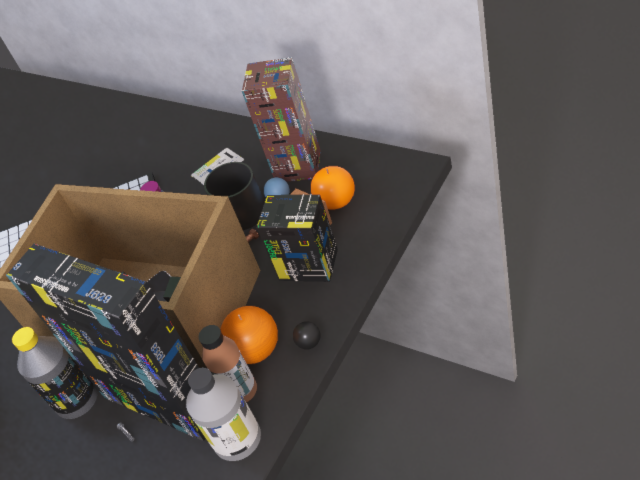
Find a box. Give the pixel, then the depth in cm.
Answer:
(111, 333), 98.2 cm

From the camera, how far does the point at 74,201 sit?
51.28 inches

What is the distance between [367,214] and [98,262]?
45.8 cm

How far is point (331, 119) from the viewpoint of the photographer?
5.577ft

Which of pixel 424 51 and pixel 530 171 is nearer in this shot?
pixel 424 51

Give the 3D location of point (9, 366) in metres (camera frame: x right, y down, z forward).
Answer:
(-0.484, 0.197, 1.306)

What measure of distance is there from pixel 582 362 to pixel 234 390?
1338 mm

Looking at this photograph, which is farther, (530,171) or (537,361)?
(530,171)

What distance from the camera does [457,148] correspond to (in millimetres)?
1583

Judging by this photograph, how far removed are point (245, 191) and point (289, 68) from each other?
20.5cm

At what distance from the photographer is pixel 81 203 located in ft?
4.269

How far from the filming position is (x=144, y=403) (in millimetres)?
1142

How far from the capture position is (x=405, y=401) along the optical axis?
7.128ft

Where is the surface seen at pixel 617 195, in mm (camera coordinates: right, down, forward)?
(874, -131, 2461)

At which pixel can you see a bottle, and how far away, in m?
[226, 360], 1.093 m

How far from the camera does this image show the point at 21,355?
112.7cm

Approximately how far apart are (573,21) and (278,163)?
201.2 centimetres

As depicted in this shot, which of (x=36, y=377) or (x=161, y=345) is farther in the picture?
(x=36, y=377)

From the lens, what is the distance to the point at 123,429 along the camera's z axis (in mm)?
1173
